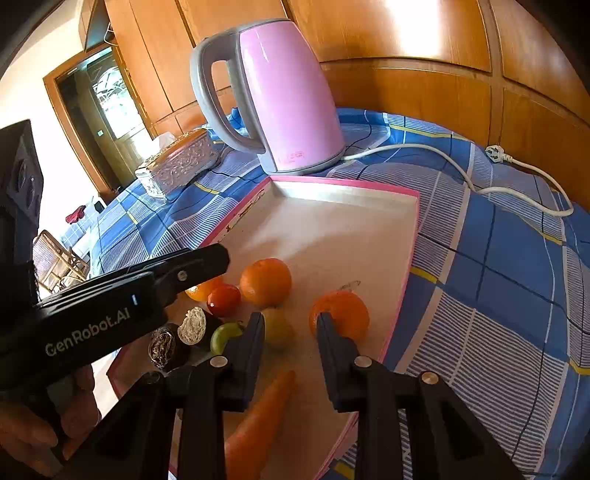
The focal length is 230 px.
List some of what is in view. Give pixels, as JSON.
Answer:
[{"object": "wicker chair", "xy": [55, 259]}, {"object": "pale wall", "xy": [26, 85]}, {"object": "wood-framed glazed door", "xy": [100, 111]}]

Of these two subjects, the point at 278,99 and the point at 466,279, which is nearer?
the point at 466,279

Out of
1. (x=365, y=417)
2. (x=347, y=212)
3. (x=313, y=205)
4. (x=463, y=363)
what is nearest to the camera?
(x=365, y=417)

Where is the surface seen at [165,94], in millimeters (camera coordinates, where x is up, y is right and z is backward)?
(745, -570, -721)

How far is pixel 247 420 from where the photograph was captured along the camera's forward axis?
10.9cm

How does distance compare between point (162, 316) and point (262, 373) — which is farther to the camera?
point (262, 373)

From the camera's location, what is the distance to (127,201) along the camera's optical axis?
0.559m

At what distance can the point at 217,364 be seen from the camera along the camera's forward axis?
0.075m

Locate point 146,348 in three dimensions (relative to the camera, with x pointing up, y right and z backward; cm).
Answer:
(-8.8, -14.0, -17.6)

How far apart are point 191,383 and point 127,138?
443.2 centimetres

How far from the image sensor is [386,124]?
0.344m

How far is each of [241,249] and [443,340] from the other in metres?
0.212

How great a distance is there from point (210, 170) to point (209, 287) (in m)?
0.373

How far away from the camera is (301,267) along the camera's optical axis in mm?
205

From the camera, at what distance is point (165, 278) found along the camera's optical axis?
0.285ft

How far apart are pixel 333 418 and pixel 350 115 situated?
0.473 m

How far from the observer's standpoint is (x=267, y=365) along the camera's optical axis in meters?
0.152

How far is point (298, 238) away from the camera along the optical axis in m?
0.231
